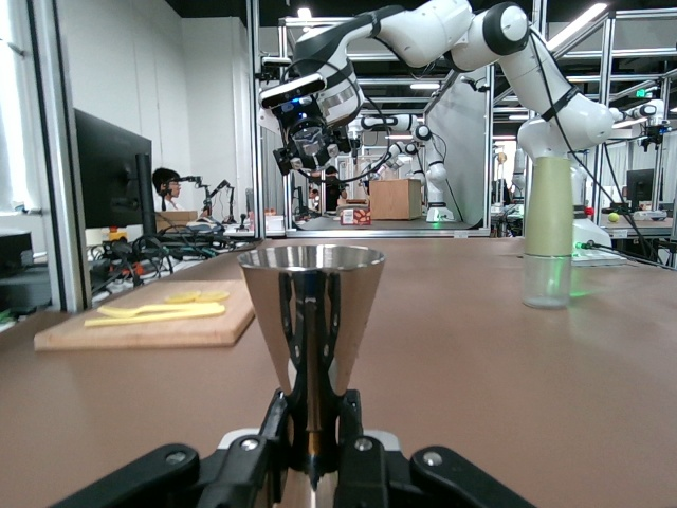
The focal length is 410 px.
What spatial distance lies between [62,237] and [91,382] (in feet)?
1.021

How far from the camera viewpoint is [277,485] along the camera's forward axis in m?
0.128

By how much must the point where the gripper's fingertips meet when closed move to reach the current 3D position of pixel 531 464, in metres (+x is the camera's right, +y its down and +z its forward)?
(0.133, 0.071, 0.100)

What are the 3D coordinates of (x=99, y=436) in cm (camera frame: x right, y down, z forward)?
(-18.0, 13.2, 30.2)

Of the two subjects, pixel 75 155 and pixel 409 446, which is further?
pixel 75 155

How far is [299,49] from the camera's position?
27.03 inches

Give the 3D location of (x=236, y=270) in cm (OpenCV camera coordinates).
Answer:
(-26.9, 3.0, 104.4)

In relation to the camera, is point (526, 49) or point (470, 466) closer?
point (470, 466)

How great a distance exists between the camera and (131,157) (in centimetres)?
133.5

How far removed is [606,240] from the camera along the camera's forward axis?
1.025 meters

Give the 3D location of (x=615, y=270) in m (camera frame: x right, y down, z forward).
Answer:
(0.645, 0.028, 0.961)

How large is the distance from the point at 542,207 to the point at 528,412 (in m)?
0.387

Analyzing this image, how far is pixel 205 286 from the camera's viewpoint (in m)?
0.763

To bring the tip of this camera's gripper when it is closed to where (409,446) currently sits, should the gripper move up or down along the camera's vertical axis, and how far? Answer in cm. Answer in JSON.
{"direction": "down", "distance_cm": 6.9}

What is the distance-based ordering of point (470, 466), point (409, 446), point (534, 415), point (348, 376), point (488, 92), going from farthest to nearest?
point (488, 92) > point (534, 415) > point (409, 446) > point (348, 376) > point (470, 466)

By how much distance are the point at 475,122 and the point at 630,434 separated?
258.4 cm

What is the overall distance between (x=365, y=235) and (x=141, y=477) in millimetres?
2250

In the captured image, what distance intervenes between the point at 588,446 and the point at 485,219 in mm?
2203

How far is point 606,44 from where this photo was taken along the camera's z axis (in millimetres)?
2114

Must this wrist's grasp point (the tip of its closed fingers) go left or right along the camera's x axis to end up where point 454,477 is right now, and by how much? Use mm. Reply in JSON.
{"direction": "right", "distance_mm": 38}

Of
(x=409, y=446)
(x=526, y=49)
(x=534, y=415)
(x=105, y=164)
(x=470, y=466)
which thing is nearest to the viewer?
(x=470, y=466)

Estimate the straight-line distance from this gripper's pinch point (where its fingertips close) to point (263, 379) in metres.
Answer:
0.248

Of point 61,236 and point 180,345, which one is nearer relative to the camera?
point 180,345

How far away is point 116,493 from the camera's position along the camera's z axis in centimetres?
9.6

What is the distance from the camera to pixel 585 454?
27.3 cm

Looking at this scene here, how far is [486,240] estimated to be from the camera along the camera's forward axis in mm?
1689

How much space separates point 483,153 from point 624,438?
7.571 ft
